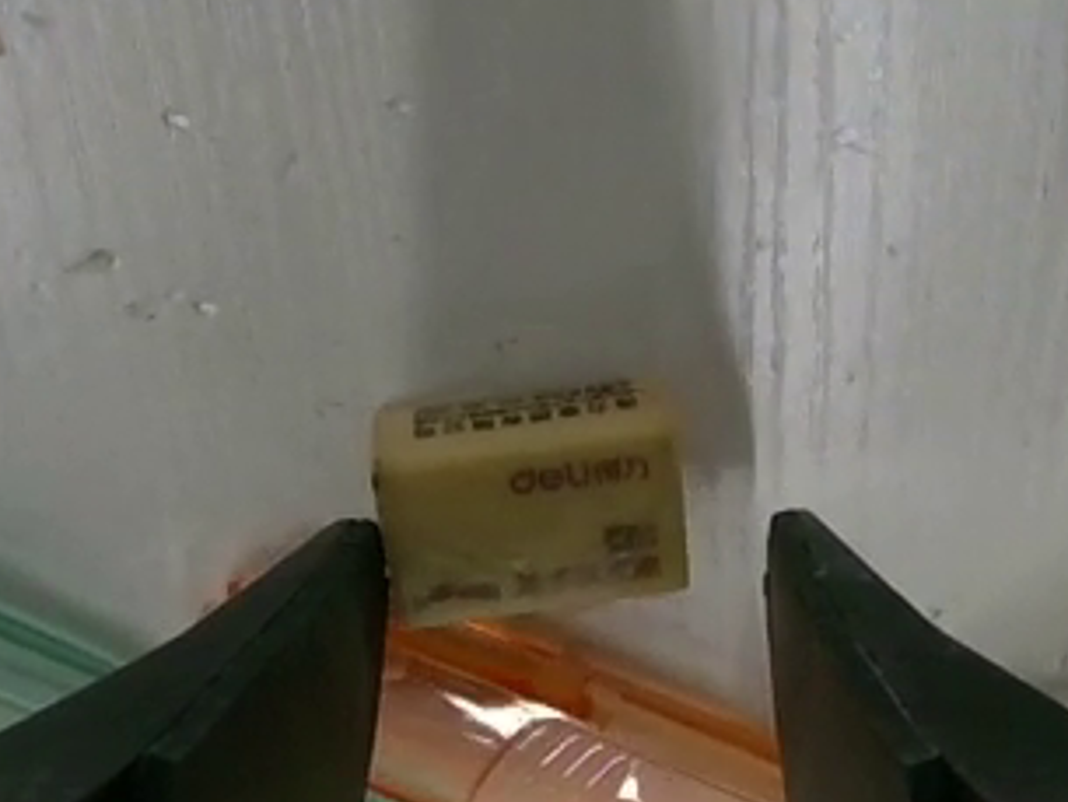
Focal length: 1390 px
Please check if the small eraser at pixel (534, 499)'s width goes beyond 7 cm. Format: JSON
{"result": false}
